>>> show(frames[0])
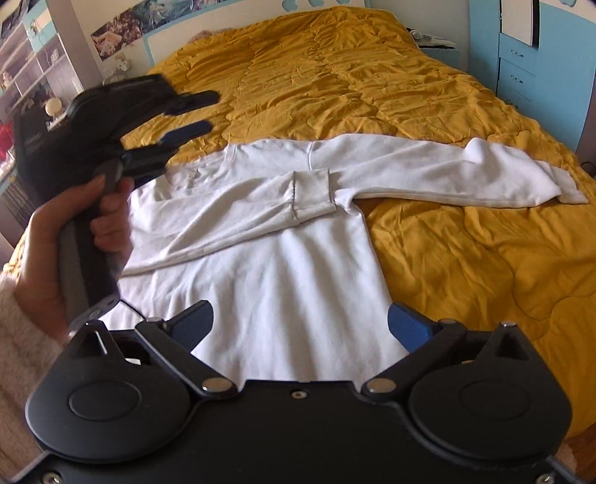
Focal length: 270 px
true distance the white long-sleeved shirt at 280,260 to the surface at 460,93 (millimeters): 657
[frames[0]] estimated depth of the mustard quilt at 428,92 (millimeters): 586
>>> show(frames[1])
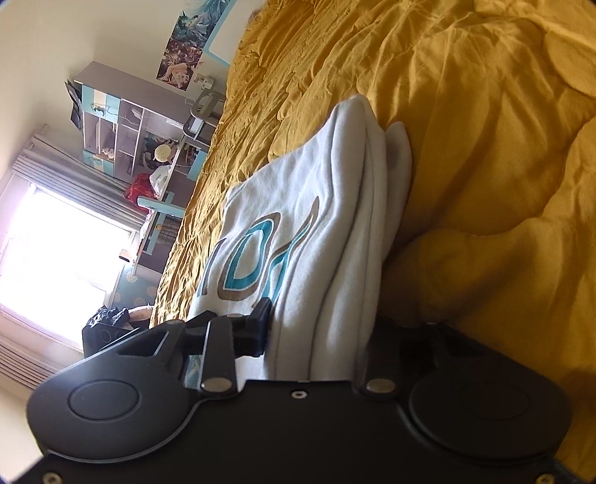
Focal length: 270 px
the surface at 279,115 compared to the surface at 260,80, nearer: surface at 279,115
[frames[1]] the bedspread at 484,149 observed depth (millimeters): 101
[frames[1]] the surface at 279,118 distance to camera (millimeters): 478
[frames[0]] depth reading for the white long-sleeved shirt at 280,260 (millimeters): 317
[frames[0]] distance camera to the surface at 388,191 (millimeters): 336
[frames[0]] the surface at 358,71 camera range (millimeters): 758
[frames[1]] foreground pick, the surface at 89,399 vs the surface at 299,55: surface at 89,399
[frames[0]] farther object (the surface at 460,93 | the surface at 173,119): surface at 173,119
